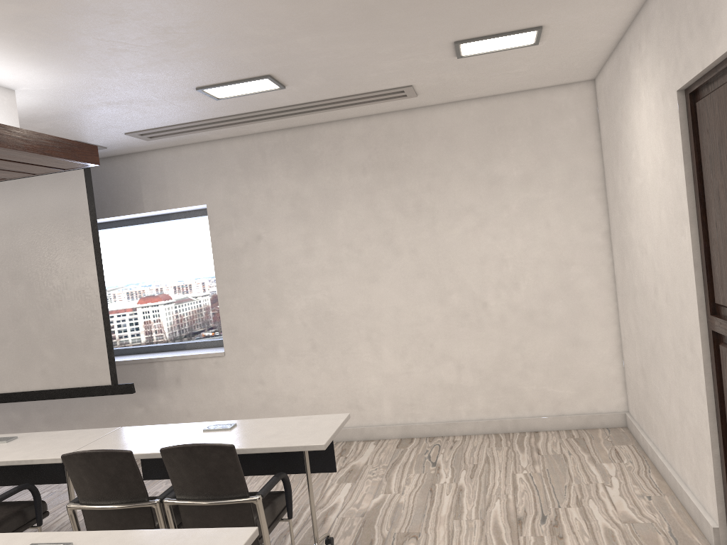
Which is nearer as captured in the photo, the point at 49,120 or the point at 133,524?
the point at 133,524

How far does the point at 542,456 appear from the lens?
15.9ft

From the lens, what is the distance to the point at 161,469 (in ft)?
13.0

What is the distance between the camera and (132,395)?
6265 mm

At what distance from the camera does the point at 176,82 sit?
4010 mm

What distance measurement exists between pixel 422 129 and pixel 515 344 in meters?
2.05

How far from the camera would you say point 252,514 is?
2976 mm

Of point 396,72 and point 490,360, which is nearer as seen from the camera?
point 396,72

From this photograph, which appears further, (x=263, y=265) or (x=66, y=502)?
(x=263, y=265)

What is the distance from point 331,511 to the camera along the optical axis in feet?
14.0

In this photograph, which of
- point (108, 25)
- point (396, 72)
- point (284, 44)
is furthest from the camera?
point (396, 72)

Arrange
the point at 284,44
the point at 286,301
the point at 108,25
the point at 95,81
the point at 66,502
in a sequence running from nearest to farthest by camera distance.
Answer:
1. the point at 108,25
2. the point at 284,44
3. the point at 95,81
4. the point at 66,502
5. the point at 286,301

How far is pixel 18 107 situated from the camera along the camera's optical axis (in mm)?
4157

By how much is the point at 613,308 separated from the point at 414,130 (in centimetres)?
229

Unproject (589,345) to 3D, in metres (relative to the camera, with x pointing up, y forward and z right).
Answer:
(-0.62, 5.37, 1.93)

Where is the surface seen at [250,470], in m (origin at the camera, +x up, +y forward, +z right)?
(-1.21, 3.85, -0.69)

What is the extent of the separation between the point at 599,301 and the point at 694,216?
2267 millimetres

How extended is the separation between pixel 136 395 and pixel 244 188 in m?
2.34

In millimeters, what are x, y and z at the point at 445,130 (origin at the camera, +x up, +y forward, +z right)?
(1242, 5511, 718)

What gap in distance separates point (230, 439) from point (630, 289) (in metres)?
3.11

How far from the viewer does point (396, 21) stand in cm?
338

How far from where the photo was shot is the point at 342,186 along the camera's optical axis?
572cm

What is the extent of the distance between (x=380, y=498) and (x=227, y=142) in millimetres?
3482
